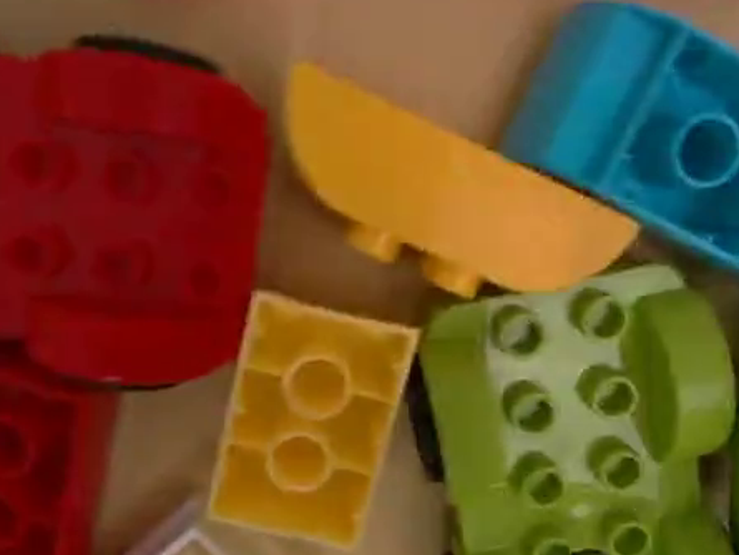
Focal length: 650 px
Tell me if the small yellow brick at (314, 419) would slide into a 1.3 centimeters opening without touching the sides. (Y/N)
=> N
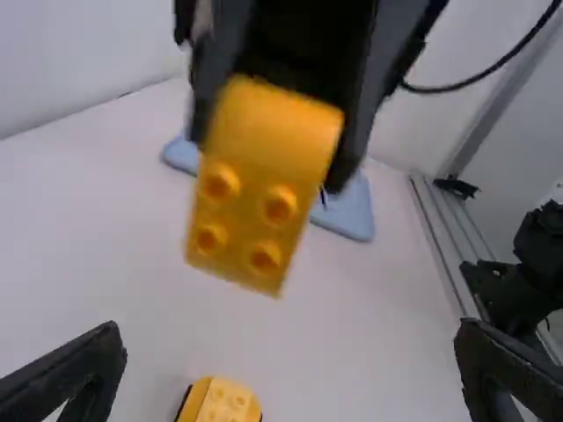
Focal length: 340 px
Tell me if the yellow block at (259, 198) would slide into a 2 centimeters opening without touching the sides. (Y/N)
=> N
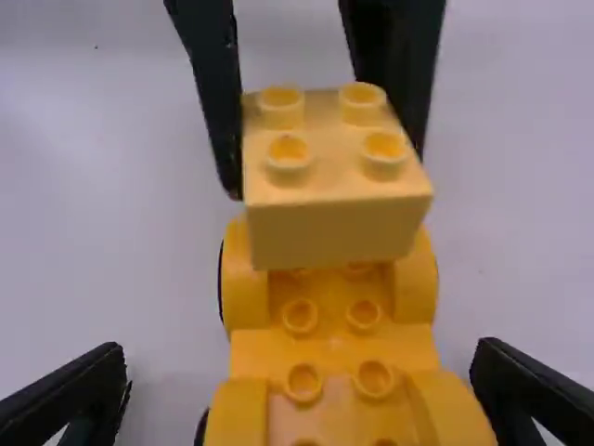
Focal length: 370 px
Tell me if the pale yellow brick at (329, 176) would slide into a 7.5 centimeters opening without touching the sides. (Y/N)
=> Y
